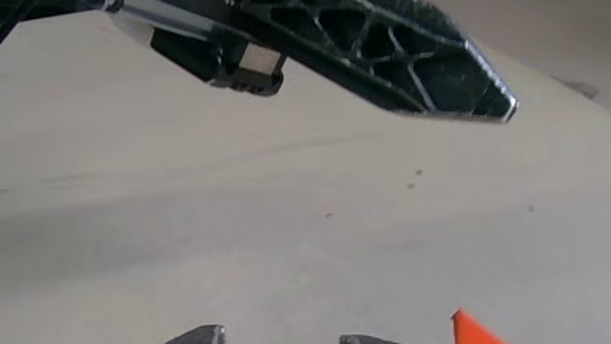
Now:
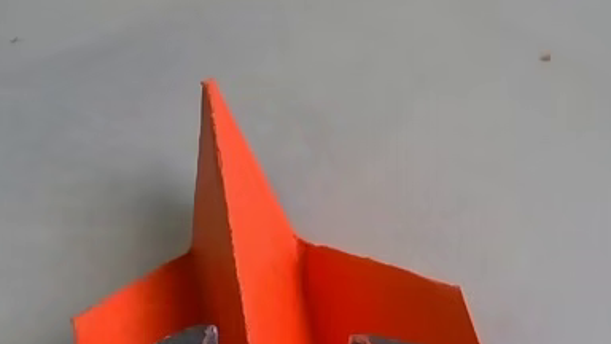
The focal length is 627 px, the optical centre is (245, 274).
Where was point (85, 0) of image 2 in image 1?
[364, 193]
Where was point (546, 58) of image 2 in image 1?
out of view
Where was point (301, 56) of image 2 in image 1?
[557, 286]
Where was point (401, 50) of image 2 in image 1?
out of view
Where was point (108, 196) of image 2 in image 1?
out of view
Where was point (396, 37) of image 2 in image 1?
out of view
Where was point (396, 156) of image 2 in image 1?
out of view
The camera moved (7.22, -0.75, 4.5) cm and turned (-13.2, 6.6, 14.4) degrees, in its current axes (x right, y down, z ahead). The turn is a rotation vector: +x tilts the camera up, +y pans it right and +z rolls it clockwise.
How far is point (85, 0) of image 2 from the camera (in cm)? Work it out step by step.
Same point in image 1: (364, 193)
Lens distortion: small
Corrected for the turn = (364, 193) rotated by (13.2, -6.6, -14.4) degrees = (252, 22)
Disparity in x = 252 − 85 = 167 px
Pixels from centre = 252 − 245 = 7 px
Depth = (focal length × move right − pixels from centre × move ahead) ÷ disparity = (627 × 7.22 − 7 × 4.5) ÷ 167 = (4526.94 − 31.5) ÷ 167 = 4495.44 ÷ 167 = 26.9 cm
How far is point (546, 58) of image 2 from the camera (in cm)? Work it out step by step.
Same point in image 1: out of view, so can't triangulate
Depth by eye ≈ 20.9 cm
